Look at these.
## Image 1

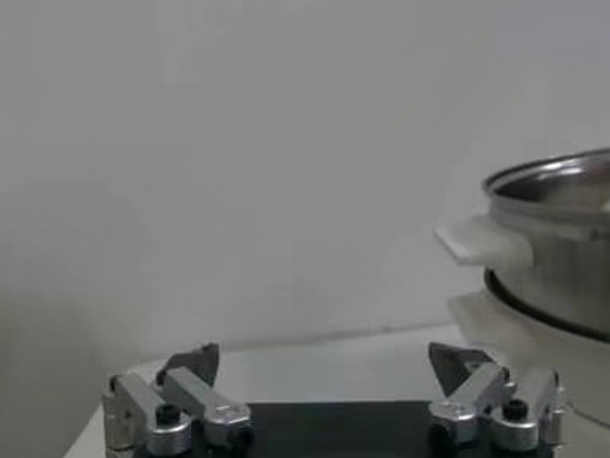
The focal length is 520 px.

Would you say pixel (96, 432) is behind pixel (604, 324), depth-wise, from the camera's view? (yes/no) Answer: yes
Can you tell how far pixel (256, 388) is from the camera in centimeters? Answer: Looks like 58.9 cm.
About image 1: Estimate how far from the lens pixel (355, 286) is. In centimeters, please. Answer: It's 68.2 cm away.
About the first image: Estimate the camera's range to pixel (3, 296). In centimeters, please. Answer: 69.6 cm, roughly.
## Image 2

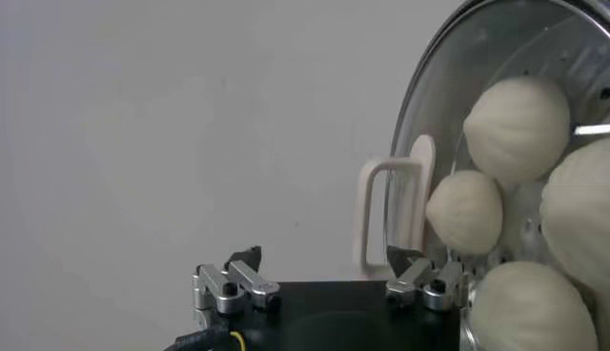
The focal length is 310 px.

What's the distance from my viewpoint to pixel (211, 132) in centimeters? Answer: Pixel (211, 132) sits about 51.1 cm away.
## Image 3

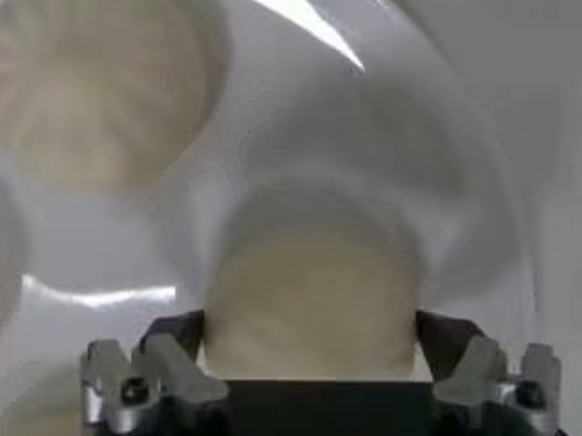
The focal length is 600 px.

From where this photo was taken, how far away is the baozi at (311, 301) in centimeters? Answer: 22.3 cm, roughly.
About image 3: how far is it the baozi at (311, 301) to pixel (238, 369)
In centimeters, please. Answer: Roughly 3.6 cm in a straight line.
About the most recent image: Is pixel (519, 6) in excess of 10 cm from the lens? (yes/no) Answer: yes
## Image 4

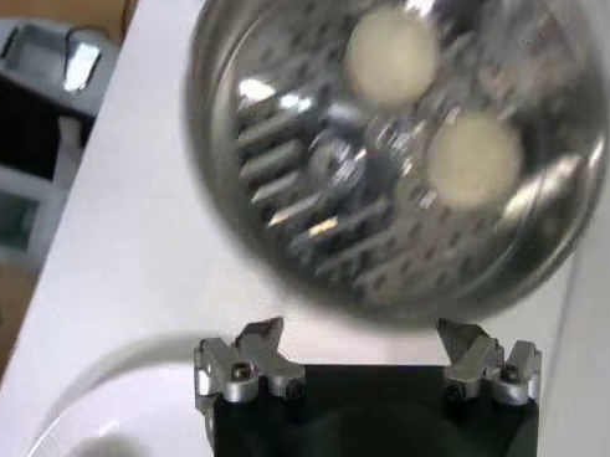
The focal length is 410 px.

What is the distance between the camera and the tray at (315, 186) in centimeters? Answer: 33.4 cm from the camera.
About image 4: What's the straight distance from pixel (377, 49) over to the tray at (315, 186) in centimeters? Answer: Roughly 11.6 cm.
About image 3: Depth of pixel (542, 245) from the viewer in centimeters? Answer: I'd say 24.6 cm.
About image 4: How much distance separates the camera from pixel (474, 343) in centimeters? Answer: The depth is 17.5 cm.
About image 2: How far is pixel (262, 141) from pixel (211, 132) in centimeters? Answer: The distance is about 8.5 cm.
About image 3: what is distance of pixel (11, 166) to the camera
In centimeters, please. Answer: Close to 23.2 cm.
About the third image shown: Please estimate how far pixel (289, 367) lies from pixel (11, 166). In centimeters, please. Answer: 13.2 cm or so.
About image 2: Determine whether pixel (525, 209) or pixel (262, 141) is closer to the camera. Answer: It's pixel (525, 209).
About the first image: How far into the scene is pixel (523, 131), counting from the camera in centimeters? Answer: Maybe 63.4 cm.
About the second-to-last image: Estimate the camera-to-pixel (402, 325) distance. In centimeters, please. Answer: 23.1 cm.
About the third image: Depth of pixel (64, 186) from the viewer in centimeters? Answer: I'd say 21.9 cm.
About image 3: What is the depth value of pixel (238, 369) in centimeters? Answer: Roughly 22.2 cm.
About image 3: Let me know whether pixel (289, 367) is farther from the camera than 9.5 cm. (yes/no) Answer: yes
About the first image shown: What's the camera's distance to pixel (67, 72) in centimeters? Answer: Pixel (67, 72) sits about 63.4 cm away.
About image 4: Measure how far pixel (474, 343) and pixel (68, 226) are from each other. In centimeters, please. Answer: Looks like 44.4 cm.
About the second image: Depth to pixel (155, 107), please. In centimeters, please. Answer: It's 50.7 cm away.
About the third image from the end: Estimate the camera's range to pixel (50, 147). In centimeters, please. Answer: Depth: 50.8 cm.
